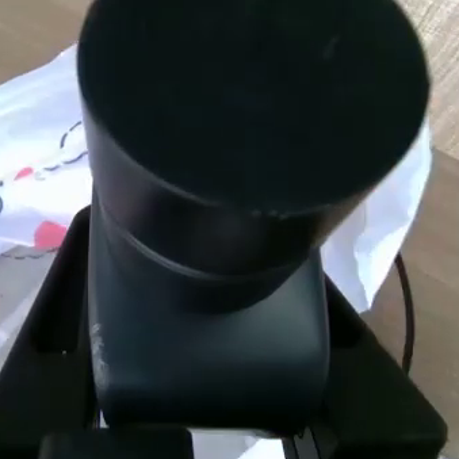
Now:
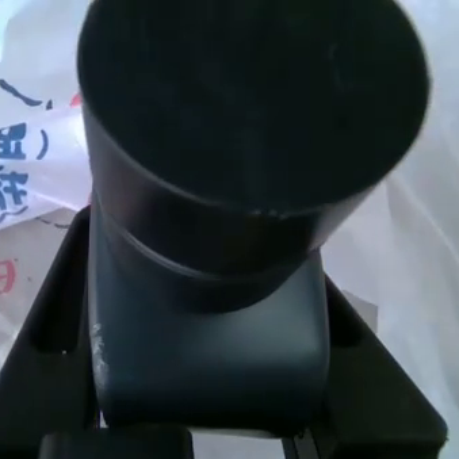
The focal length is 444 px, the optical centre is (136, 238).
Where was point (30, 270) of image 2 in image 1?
[1, 290]
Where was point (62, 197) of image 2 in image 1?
[17, 238]
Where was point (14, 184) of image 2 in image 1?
out of view
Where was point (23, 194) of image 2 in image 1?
out of view
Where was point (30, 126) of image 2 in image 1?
out of view
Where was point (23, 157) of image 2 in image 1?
out of view
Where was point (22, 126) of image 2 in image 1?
out of view
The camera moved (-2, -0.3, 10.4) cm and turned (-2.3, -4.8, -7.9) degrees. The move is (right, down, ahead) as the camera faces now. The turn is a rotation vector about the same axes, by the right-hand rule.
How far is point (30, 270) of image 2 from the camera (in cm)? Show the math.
In image 1: (1, 290)
Lens distortion: small
With the camera's turn undone = (1, 290) rotated by (2.3, 4.8, 7.9) degrees = (36, 255)
Shift in y = 255 - 270 = -15 px
Pixels from centre = 255 - 238 = 17 px
Depth = (focal length · move down - pixels from centre · move ahead) / shift = (444 · (-0.3) - 17 · 10.4) / (-15) = (-133.2 - 176.8) / (-15) = -310 / (-15) = 20.7 cm
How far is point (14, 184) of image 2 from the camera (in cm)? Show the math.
In image 1: out of view, so can't triangulate
Depth by eye ≈ 20.5 cm
